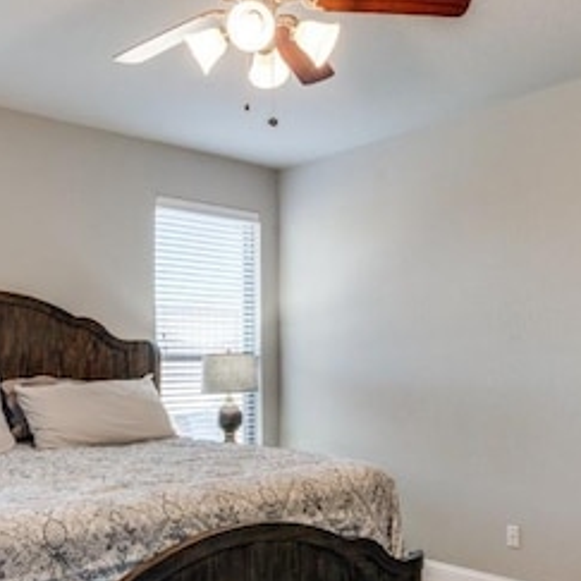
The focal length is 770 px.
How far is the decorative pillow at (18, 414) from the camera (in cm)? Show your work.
Opposite edges: (28, 376), (28, 442)
Actual size ≈ 33.1 cm
Size in pixels = 442 - 376 = 66 px
Distance from the camera = focal length · actual size / size in pixels = 770 · 33.1 / 66 = 386.2 cm
